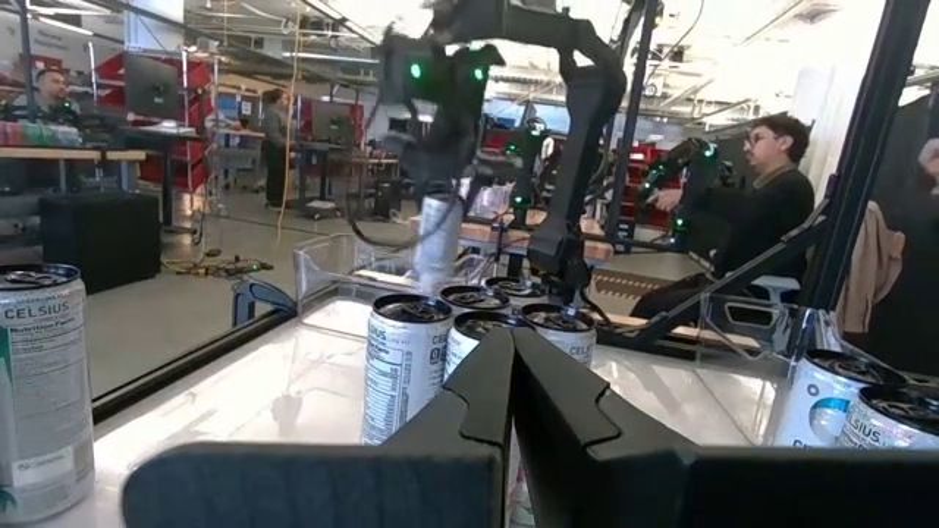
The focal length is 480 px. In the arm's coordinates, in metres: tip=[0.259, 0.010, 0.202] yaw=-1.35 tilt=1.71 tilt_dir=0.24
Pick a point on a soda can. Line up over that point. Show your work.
Soda can: pixel (832, 373)
Going straight down, the gripper lands: below the image
Offset right in the image ~ 0.230 m
Offset up in the image ~ 0.181 m
Image right, in the arm's axes = (cos(yaw), sin(yaw)) = (cos(-1.35), sin(-1.35)) = (0.219, -0.976)
Image up, in the arm's axes = (-sin(yaw), cos(yaw)) = (0.976, 0.219)
Move = offset right * image right + offset up * image up = 0.230 * (0.219, -0.976) + 0.181 * (0.976, 0.219) = (0.227, -0.185) m
Goal = tip + move = (0.259, 0.010) + (0.227, -0.185) = (0.486, -0.175) m
Distance to move = sqrt(0.227**2 + (-0.185)**2) = 0.293 m
Lined up to begin with (within 0.02 m)? 0.293 >= 0.02, so no
